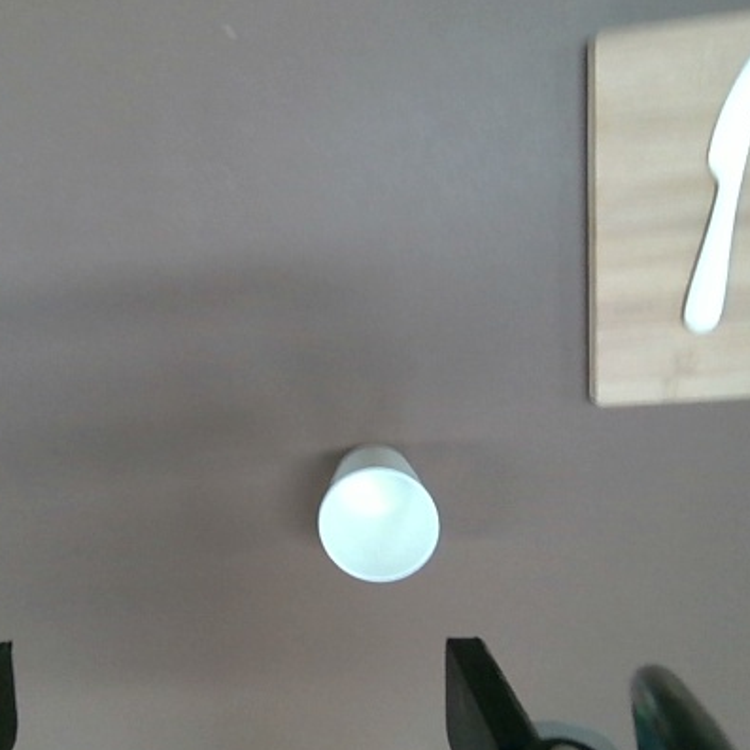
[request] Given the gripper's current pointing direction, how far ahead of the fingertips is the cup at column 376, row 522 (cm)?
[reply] 31.8 centimetres
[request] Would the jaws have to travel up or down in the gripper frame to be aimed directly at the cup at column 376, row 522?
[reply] down
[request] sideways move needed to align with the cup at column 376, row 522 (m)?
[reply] 0.079 metres to the right
